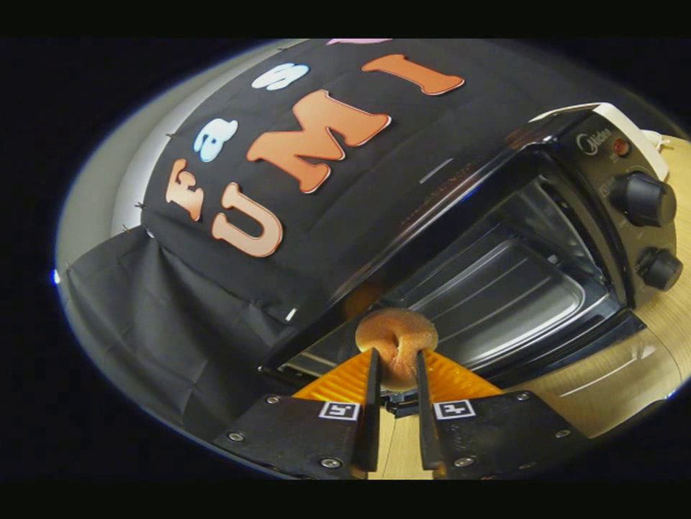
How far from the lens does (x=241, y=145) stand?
0.647m

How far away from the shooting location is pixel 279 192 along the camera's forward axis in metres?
0.708

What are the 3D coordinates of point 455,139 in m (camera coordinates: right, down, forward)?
(0.265, -0.367, 0.489)

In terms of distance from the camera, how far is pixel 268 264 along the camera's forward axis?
87.4 centimetres

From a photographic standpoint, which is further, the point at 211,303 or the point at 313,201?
the point at 211,303

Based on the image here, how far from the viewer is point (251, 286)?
3.188 feet

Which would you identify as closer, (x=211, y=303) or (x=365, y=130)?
(x=365, y=130)

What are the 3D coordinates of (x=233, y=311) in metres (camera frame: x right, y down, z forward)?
(-0.526, 0.255, 0.972)

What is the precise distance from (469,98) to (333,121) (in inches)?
14.85

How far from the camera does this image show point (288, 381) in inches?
9.32

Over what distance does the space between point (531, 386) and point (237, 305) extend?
1.098 metres

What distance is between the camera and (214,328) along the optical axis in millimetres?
882

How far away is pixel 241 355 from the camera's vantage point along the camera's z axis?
2.830ft

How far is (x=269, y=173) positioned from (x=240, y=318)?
2.318ft

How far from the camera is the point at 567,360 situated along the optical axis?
10.9cm

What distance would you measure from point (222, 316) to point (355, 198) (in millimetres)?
809
